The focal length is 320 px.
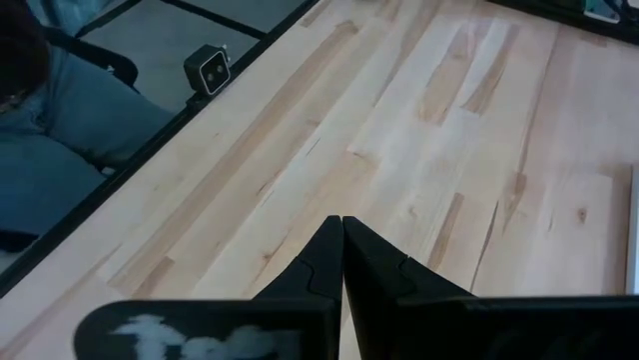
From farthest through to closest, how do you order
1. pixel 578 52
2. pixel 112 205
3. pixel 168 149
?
1. pixel 578 52
2. pixel 168 149
3. pixel 112 205

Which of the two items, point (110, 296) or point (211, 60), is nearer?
point (110, 296)

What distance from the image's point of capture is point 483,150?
0.389 metres

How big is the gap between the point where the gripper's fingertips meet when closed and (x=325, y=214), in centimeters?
22.9

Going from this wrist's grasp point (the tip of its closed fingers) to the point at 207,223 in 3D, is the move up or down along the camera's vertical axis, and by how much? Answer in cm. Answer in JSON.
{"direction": "down", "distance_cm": 2.6}

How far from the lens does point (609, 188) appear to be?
36.3cm

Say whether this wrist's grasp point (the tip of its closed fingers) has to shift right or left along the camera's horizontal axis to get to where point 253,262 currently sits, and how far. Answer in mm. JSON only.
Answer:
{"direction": "left", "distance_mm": 71}

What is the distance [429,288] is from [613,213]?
0.413 metres

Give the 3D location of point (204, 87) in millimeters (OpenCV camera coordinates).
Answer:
(-139, -114, 401)

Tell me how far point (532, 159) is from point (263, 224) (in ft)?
1.058

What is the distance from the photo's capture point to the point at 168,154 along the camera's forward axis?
0.373m

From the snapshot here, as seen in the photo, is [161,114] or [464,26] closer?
[161,114]

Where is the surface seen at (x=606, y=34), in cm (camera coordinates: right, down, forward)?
(46.7, -23.3, 51.9)

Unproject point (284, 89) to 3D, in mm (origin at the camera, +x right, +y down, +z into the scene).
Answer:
(-44, -121, 436)

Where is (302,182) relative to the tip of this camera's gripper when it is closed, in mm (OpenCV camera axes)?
(-27, -16, 248)

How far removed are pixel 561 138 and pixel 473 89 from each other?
0.124m

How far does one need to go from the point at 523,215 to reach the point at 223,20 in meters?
2.039

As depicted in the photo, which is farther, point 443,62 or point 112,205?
point 443,62

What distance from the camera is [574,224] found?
338 millimetres

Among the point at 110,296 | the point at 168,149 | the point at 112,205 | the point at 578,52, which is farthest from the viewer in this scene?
the point at 578,52

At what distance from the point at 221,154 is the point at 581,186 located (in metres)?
0.412

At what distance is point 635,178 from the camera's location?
1.214 feet

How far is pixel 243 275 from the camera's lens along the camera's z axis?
30.1cm

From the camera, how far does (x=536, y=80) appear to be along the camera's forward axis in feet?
1.508

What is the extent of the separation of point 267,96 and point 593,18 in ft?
1.756

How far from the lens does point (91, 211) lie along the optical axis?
1.088 ft

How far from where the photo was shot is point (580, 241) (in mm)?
328
